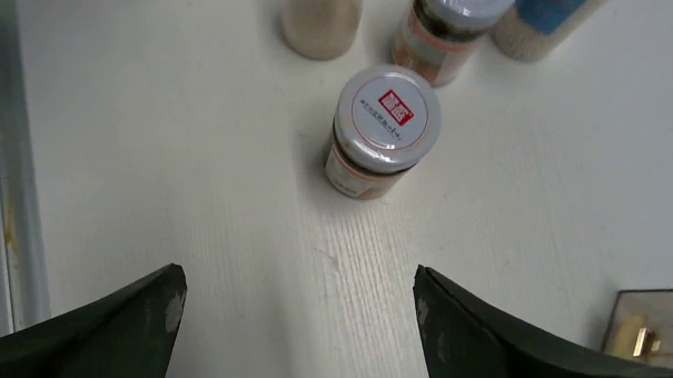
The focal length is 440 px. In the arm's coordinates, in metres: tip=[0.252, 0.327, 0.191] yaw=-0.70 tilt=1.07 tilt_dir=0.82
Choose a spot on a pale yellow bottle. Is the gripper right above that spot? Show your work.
Pale yellow bottle: pixel (320, 16)
Where the gripper would land: (287, 292)
Offset right in the image ≈ 0.018 m
Offset up in the image ≈ 0.188 m
Image right, in the arm's axes = (cos(yaw), sin(yaw)) = (cos(-0.70), sin(-0.70)) = (0.765, -0.644)
Image up, in the arm's axes = (-sin(yaw), cos(yaw)) = (0.644, 0.765)
Move = offset right * image right + offset up * image up = 0.018 * (0.765, -0.644) + 0.188 * (0.644, 0.765) = (0.135, 0.132) m
Goal = tip + move = (0.252, 0.327) + (0.135, 0.132) = (0.387, 0.459) m
Distance to move = sqrt(0.135^2 + 0.132^2) = 0.189 m
Lined up (within 0.02 m)? 0.189 >= 0.02, so no
